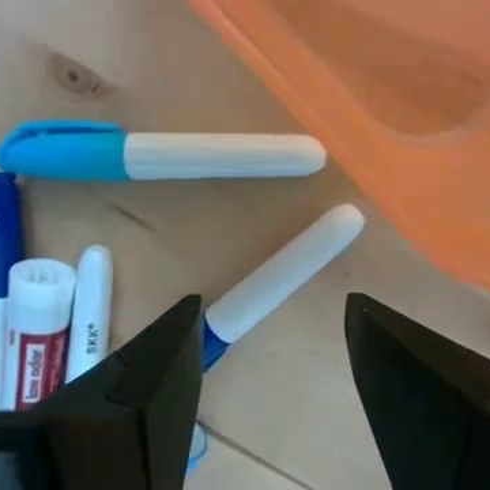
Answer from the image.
the depth at the blue cap, in m? The blue cap sits about 0.115 m away.
to point at the blue cap how must the gripper move in left right and up down
(Unit: m) That's 0.055 m left and 0.037 m up.
how do i move the hand so it points straight at the white marker, left/right and up/down
(Unit: m) That's 0.001 m left and 0.004 m up.
What is the depth gap between the gripper fingertips and the white marker, along the approach direction only, in m? 0.015 m.
